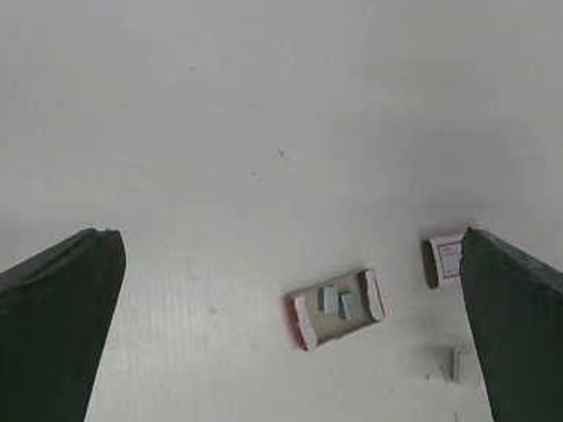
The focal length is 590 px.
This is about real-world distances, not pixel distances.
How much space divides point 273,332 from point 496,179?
25.4 centimetres

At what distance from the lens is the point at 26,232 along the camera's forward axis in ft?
1.120

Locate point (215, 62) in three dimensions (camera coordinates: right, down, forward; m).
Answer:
(-0.046, -0.105, 0.408)

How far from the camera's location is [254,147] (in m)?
0.415

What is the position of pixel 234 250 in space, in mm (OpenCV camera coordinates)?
(-31, 26, 401)

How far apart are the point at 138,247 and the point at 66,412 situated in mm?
256

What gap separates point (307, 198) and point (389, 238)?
78 millimetres

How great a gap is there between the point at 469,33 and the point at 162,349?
0.384 m

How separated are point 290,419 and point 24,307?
33.4cm

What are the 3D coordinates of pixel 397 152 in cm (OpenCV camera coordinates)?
(9.4, -4.8, 47.5)

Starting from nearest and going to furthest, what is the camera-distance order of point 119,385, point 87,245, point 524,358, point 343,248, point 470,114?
point 524,358, point 87,245, point 119,385, point 343,248, point 470,114

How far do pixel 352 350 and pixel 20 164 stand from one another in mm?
258

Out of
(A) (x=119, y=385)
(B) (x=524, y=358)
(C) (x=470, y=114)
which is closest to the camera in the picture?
(B) (x=524, y=358)

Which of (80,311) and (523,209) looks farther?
(523,209)

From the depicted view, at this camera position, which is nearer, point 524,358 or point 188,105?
point 524,358

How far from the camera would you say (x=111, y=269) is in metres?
0.146

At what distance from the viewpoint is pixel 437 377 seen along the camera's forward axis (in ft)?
1.539

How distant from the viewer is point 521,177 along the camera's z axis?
540 mm

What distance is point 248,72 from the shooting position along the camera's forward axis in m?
0.419

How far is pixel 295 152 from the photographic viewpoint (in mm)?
431

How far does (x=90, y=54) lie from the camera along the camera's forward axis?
368 mm

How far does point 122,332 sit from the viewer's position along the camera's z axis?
36.1 centimetres
